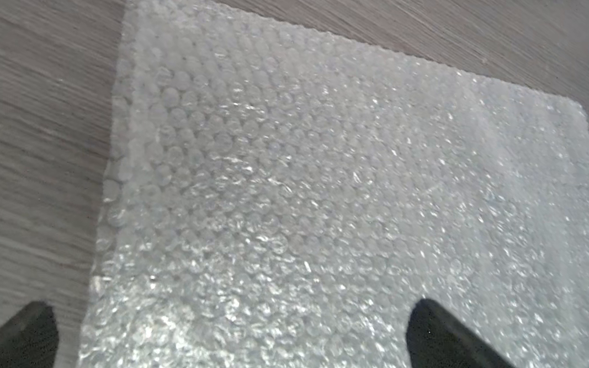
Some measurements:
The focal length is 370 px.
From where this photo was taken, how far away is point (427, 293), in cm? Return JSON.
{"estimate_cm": 25.8}

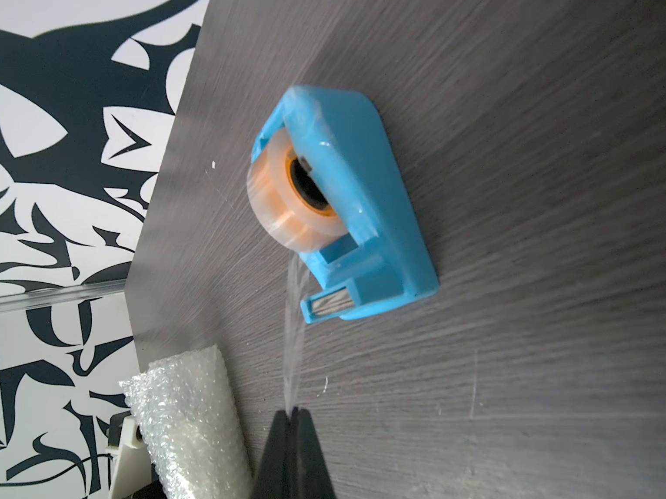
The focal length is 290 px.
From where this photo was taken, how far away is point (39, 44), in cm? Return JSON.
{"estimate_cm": 25.3}

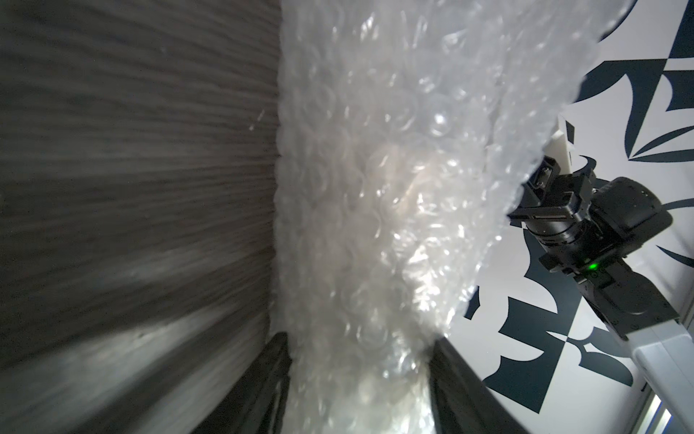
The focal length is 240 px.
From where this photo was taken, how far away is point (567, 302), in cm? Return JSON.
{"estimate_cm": 54.1}

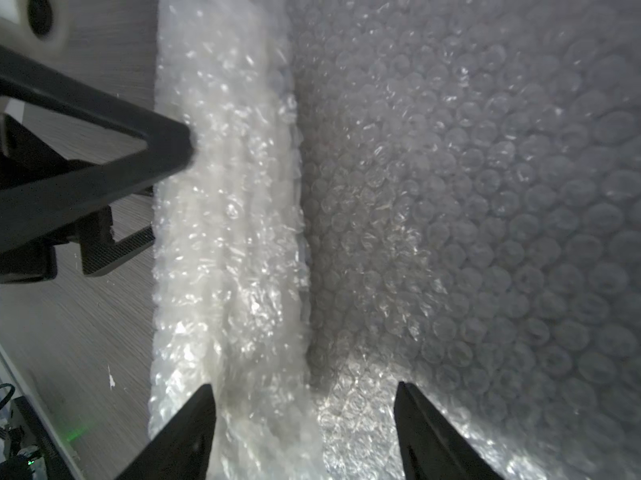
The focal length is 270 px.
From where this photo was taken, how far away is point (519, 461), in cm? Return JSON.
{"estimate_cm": 10.1}

